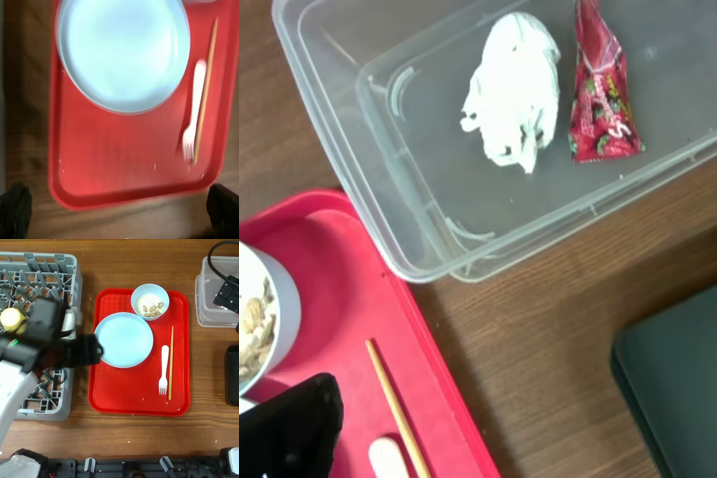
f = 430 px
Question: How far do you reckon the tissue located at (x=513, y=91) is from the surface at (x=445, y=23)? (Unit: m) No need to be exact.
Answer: About 0.09 m

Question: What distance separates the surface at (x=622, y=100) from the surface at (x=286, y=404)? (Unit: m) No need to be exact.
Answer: About 0.29 m

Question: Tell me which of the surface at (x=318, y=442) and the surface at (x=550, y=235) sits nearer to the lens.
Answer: The surface at (x=318, y=442)

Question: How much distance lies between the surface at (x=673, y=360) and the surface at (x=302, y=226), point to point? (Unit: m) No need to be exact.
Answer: About 0.30 m

